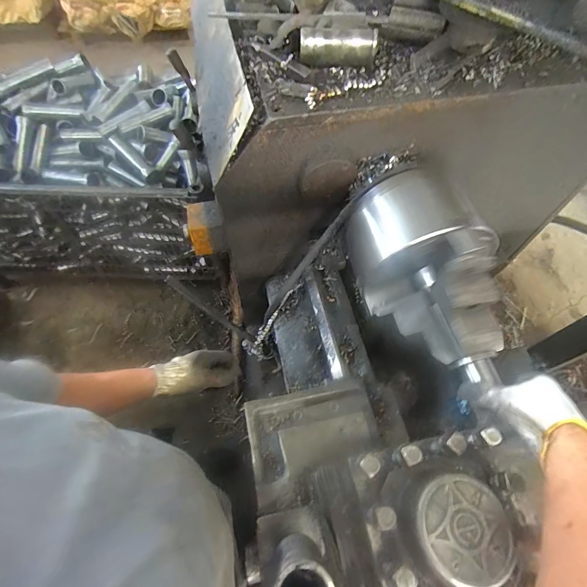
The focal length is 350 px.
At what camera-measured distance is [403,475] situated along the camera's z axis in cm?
34.9

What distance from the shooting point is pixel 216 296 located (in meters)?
1.535

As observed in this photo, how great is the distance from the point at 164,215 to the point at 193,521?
1.054 meters

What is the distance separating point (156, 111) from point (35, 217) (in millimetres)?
564

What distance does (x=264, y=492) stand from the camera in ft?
1.606

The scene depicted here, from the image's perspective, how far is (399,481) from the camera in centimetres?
34.4

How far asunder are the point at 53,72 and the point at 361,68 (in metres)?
1.192

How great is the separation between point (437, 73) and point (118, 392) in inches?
25.78

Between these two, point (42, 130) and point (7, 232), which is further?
point (7, 232)

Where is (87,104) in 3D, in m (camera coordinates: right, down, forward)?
(-0.704, -0.646, 1.181)

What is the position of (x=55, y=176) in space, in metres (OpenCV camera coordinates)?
(-0.774, -0.381, 1.124)

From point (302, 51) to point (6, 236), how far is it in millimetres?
1349

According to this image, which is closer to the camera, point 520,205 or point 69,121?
point 520,205

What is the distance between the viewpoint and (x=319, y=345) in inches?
27.50

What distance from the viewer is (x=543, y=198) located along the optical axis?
75.8 cm

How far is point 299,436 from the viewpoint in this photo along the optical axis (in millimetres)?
531

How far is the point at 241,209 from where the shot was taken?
23.49 inches

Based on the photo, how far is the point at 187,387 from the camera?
1.793 ft

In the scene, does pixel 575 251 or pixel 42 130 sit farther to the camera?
pixel 575 251

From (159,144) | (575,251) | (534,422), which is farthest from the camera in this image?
(575,251)

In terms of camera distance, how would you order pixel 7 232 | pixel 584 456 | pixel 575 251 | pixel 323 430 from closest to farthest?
1. pixel 584 456
2. pixel 323 430
3. pixel 7 232
4. pixel 575 251

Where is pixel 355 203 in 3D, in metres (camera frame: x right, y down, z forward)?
(0.097, -0.141, 0.541)

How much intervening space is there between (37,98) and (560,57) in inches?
56.45
